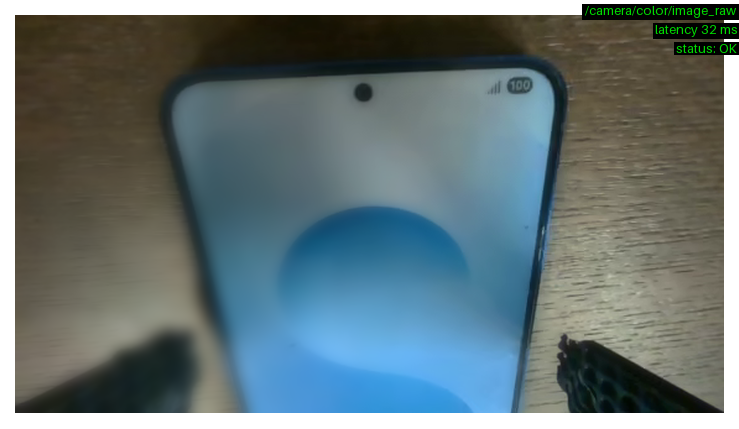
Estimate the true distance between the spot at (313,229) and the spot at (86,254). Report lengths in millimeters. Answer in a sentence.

The straight-line distance between the spot at (313,229) and the spot at (86,254) is 58 mm.

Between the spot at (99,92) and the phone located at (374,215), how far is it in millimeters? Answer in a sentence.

The spot at (99,92) lies at a distance from the phone located at (374,215) of about 61 mm.

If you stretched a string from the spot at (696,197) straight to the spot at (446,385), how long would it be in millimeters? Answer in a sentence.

The distance of the spot at (696,197) from the spot at (446,385) is about 77 mm.

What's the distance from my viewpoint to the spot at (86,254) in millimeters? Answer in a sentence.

The spot at (86,254) has a depth from the camera of 98 mm.

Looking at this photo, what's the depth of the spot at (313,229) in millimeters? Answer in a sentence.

In camera coordinates, the spot at (313,229) has a depth of 83 mm.

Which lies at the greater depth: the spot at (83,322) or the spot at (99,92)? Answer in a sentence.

Of the spot at (83,322) and the spot at (99,92), the one farther from the camera is the spot at (83,322).

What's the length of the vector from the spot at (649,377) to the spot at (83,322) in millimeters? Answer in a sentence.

Going straight from the spot at (649,377) to the spot at (83,322) covers 130 mm.

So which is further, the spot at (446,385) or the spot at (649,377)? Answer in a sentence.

Seen from the camera, of the spot at (446,385) and the spot at (649,377) the further one is the spot at (446,385).

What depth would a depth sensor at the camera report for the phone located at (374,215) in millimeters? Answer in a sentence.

From where the picture was taken, the phone located at (374,215) is about 82 mm away.

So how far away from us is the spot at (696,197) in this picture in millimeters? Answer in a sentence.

Relative to the camera, the spot at (696,197) sits at a depth of 94 mm.

